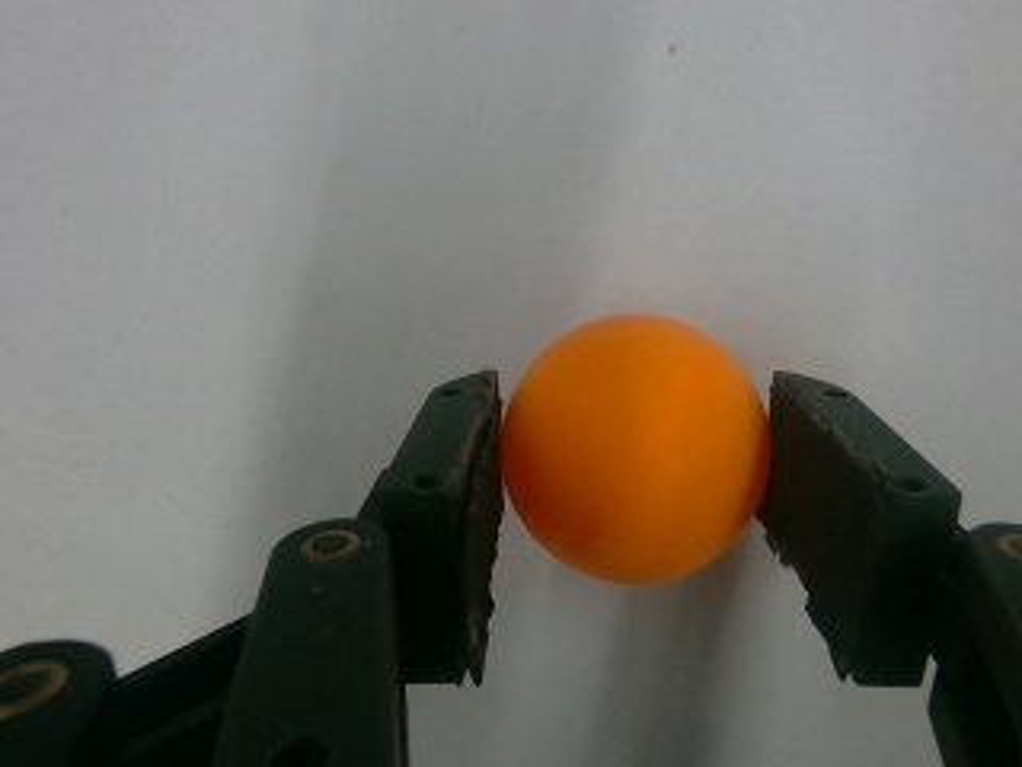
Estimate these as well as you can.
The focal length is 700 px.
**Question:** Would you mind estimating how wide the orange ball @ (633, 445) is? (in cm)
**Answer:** 3.5

